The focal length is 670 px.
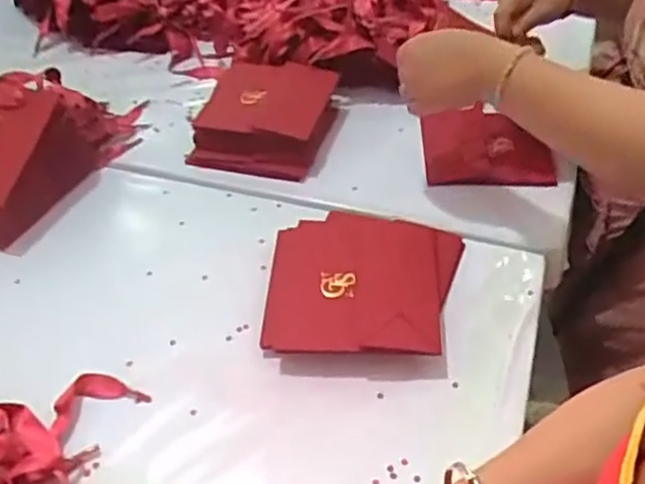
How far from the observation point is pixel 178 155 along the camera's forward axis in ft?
2.598

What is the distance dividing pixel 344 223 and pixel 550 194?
0.760 ft

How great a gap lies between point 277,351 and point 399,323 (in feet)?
0.344

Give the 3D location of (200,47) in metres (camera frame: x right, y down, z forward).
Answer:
(-0.174, -0.277, 0.957)

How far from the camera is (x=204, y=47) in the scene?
949mm

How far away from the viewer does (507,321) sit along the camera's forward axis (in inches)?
24.36

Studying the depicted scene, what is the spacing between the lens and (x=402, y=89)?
69.3 cm

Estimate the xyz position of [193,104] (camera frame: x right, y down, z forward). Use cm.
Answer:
(-16.8, -17.9, 87.3)

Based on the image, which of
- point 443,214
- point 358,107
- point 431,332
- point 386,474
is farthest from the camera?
point 358,107

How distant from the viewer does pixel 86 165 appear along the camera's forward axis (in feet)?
2.528

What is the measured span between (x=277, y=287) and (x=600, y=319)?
405mm

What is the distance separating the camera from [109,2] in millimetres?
903

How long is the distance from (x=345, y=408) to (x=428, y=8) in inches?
27.08

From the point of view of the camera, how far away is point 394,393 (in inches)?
21.78

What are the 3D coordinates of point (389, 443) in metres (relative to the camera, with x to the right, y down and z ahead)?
(0.051, 0.155, 0.514)

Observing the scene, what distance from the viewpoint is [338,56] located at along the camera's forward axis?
2.776ft

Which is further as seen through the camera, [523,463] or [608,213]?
[608,213]

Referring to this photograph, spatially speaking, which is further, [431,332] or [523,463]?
[431,332]

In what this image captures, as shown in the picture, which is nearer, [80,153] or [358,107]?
[80,153]

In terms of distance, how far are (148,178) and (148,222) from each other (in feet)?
0.231

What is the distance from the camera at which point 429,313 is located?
0.596 meters

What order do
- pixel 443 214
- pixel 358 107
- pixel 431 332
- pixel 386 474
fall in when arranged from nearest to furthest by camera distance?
pixel 386 474 < pixel 431 332 < pixel 443 214 < pixel 358 107

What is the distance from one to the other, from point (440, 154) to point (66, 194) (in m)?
0.428
